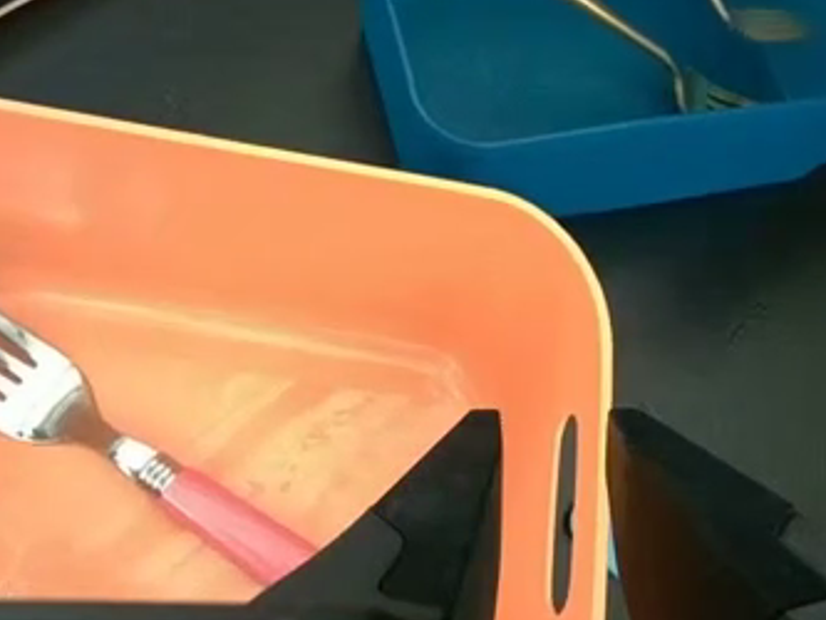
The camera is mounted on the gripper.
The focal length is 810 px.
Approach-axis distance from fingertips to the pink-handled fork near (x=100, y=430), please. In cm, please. 10.8 centimetres.
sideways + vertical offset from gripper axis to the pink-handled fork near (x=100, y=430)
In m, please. 0.119 metres to the left; 0.059 metres down.
